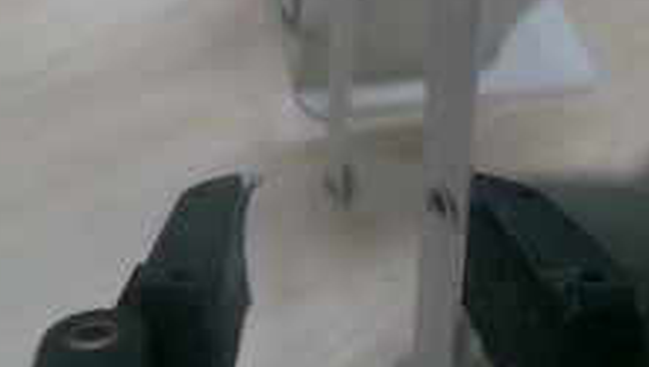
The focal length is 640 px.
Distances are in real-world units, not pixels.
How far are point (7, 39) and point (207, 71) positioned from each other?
0.253ft

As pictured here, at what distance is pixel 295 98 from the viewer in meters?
0.25

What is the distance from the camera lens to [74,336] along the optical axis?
2.65 inches

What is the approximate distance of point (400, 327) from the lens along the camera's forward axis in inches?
8.54

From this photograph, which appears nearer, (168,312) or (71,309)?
(168,312)

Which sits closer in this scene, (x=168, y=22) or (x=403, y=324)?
(x=403, y=324)

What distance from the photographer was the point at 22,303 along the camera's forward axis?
0.19m

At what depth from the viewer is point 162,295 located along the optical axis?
72 millimetres

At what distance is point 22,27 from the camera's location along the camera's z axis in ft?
0.80

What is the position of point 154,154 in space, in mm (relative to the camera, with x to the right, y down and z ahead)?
(-62, -11, 229)

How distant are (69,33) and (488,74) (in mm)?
176

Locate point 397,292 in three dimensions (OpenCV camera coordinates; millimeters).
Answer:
(25, 38, 223)

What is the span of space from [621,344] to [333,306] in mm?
147

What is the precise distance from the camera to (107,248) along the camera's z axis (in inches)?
8.22

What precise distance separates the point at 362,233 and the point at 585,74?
13.8 cm

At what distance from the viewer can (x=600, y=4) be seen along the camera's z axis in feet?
1.05

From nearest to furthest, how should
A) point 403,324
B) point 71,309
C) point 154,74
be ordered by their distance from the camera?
point 71,309
point 403,324
point 154,74

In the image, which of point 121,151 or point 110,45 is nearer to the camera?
point 121,151

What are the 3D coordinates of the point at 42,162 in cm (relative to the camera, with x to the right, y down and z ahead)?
(-9.9, -0.7, 21.8)

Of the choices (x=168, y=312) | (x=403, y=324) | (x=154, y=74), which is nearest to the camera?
(x=168, y=312)

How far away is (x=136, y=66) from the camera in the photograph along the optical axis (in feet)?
0.81

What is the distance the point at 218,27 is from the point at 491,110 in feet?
0.39

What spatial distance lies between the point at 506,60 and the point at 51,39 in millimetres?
192
